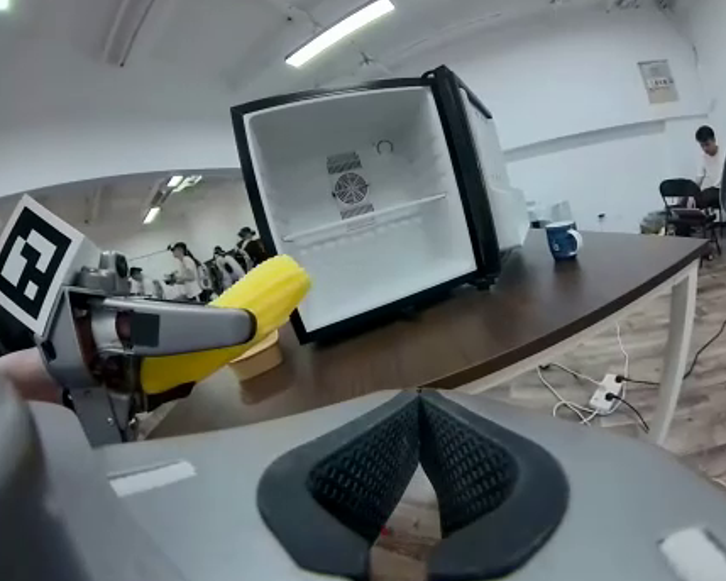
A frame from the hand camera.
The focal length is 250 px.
### Camera distance of the fridge seen at column 373, row 202? A rough figure will do. Answer in a sentence.
The fridge seen at column 373, row 202 appears at a camera distance of 67 centimeters.

### Find the distance between point column 225, row 207 and the camera. A rough figure will do. Answer in a sentence.
Point column 225, row 207 lies at roughly 399 centimeters from the camera.

### the depth at point column 532, row 126? A rough figure will do. Answer in a sentence.
The distance between the lens and point column 532, row 126 is 221 centimeters.

### Give an estimate of the distance between the fridge seen at column 373, row 202 and point column 229, row 414. A rough figure will do. Answer in a sentence.
Measured in 3D, the distance from the fridge seen at column 373, row 202 to point column 229, row 414 is 57 centimeters.

### When you look at this picture and think about how far things are from the camera, which would you say is nearer, point column 354, row 144 or point column 591, row 282? Answer in a sentence.
The nearer to the camera, of point column 354, row 144 and point column 591, row 282, is point column 591, row 282.

